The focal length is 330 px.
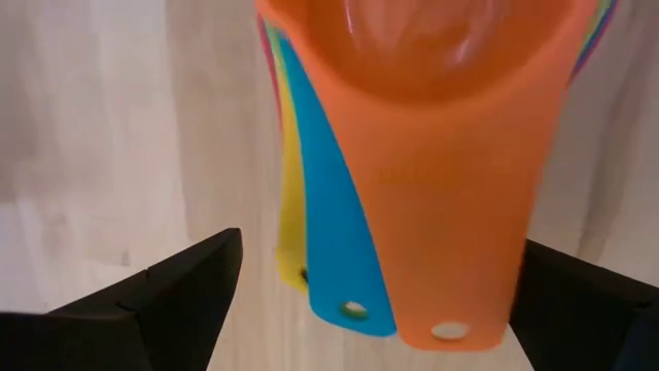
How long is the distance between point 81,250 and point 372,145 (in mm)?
234

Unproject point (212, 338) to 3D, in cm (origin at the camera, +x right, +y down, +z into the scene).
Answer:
(-3.1, 3.9, 8.7)

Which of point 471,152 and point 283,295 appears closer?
point 471,152

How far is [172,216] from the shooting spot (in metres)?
0.189

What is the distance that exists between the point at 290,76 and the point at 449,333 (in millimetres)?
80

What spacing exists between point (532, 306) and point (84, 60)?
0.235m

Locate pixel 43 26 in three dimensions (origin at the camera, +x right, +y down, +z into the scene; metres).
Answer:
(-0.162, -0.091, 0.185)

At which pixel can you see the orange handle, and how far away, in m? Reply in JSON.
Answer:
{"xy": [443, 196], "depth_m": 0.075}

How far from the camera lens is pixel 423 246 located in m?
0.082

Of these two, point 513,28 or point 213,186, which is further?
point 213,186

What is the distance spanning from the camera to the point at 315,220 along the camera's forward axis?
0.090m

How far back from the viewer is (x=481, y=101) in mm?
66

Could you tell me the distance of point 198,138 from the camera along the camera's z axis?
0.172 meters

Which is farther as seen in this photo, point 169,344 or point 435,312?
point 435,312

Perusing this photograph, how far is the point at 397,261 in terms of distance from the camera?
86 mm

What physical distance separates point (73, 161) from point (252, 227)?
0.415ft

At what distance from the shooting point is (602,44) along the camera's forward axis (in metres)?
0.114

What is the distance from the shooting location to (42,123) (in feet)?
0.667
